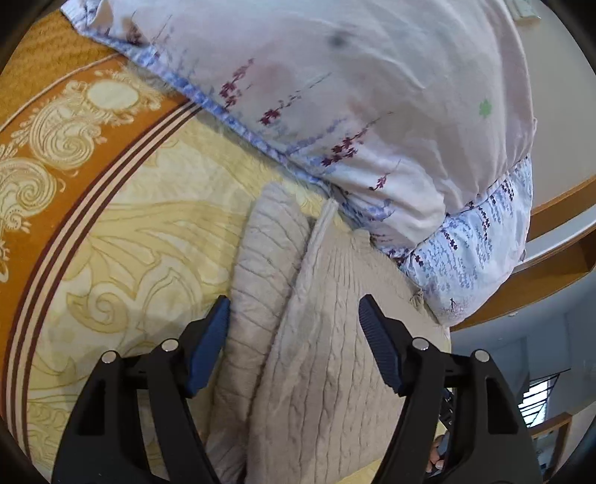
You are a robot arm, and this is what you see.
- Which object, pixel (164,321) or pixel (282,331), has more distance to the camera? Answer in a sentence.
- The more distant is pixel (282,331).
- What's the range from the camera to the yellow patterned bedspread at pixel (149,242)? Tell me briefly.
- Maybe 99 mm.
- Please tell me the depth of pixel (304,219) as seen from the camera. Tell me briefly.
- Maybe 156 mm.
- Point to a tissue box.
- I don't see the tissue box anywhere in the frame.
